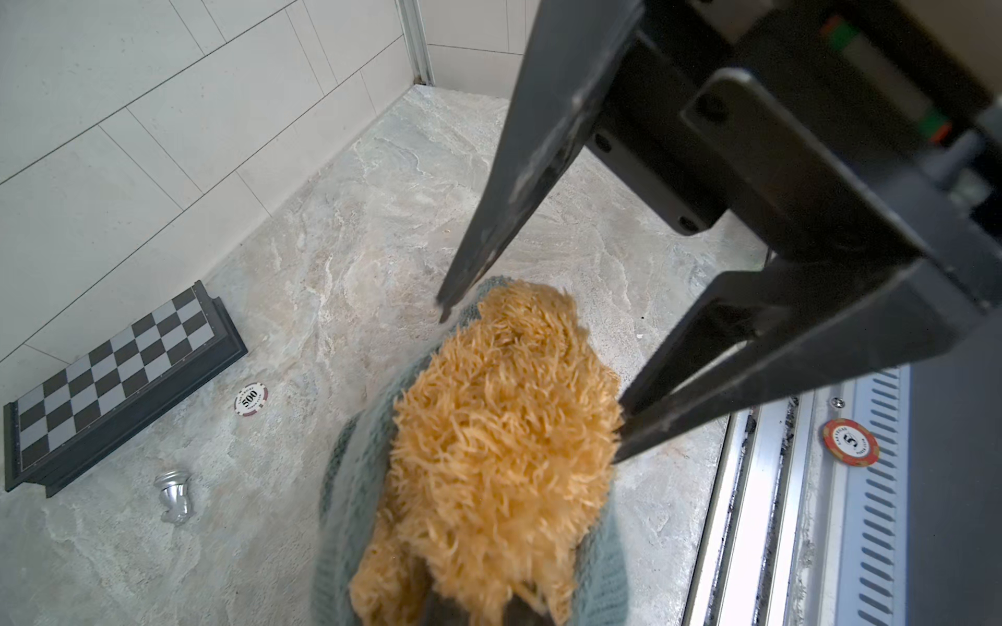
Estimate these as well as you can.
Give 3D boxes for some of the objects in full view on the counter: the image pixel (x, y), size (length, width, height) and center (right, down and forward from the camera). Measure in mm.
silver chess piece: [172, 486]; [46, 31, 27]; [-338, 180, 339] mm

